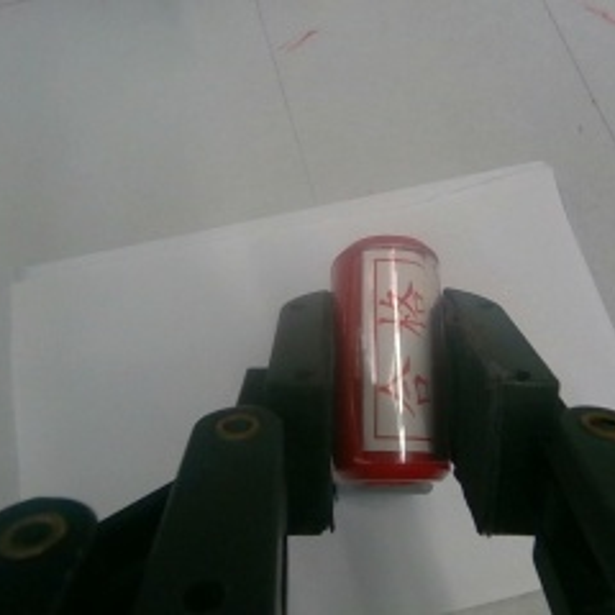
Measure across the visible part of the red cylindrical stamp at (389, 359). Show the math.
True span: about 4.2 cm
Opposite edges: (387, 236), (391, 482)
Apparent span = sqrt((391 - 387)^2 + (482 - 236)^2) = 246 px
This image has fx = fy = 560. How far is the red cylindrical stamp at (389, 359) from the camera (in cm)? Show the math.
Distance from the camera = focal length * true span / apparent span = 560 * 4.2 / 246 = 9.6 cm
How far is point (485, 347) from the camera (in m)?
0.083
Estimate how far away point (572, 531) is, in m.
0.067
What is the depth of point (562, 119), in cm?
16.8
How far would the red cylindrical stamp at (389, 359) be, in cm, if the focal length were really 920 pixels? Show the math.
Distance from the camera = focal length * true span / apparent span = 920 * 4.2 / 246 = 15.7 cm
